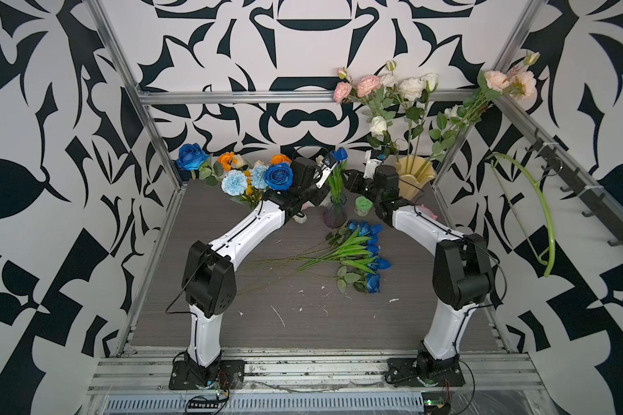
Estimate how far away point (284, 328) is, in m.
0.837
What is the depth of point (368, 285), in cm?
88.2
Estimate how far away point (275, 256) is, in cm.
99.3
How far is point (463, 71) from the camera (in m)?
0.915
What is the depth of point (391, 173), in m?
0.724
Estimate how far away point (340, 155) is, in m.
0.919
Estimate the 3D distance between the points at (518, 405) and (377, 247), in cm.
53.5
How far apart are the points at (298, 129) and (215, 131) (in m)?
0.329
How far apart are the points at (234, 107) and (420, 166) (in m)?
0.723
